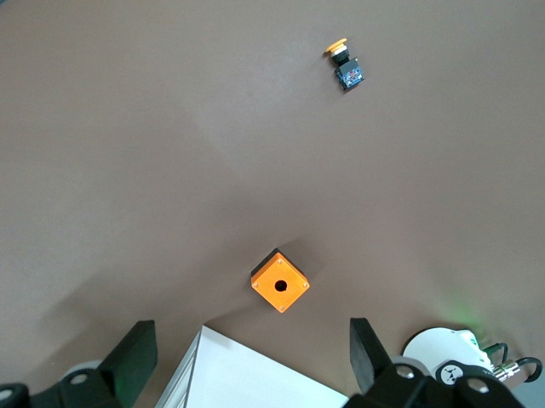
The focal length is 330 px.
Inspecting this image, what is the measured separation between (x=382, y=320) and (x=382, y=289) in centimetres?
6.7

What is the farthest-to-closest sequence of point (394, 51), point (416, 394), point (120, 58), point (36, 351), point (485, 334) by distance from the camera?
point (485, 334) > point (36, 351) > point (394, 51) > point (120, 58) > point (416, 394)

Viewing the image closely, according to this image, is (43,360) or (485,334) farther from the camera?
(485,334)

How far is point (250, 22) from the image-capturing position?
0.556m

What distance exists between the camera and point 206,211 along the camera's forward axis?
1.983 feet

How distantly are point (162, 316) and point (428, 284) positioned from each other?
53.4cm

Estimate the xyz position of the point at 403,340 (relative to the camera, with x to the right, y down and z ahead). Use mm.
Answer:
(269, 283, 684)

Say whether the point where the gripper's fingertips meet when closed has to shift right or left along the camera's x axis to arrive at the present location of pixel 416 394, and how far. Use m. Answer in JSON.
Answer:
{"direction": "right", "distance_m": 0.052}

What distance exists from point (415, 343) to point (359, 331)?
0.631 metres

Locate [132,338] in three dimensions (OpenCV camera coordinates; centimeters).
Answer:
(-5.8, 5.5, 13.4)

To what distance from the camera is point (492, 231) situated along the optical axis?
0.658 metres

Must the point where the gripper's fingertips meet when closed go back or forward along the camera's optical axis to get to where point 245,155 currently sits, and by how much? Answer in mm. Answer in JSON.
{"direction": "forward", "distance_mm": 430}

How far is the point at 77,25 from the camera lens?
534 mm

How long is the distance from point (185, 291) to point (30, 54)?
1.576ft

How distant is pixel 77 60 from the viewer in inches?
21.39

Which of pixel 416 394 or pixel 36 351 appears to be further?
pixel 36 351

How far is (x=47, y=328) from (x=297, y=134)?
593 millimetres

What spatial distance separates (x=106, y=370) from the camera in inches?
4.49

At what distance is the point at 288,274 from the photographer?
22.58 inches

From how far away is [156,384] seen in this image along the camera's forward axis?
2.141 ft

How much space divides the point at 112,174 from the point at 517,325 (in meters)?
0.876

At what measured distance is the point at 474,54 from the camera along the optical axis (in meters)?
0.596

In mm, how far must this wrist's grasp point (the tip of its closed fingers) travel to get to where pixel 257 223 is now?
453

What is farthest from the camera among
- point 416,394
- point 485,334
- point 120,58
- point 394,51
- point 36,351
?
point 485,334

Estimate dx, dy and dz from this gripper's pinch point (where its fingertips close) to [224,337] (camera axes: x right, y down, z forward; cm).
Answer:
(-8.6, 19.8, 47.3)

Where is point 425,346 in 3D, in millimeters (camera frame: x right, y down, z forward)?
(303, 284, 656)

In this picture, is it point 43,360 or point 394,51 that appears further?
point 43,360
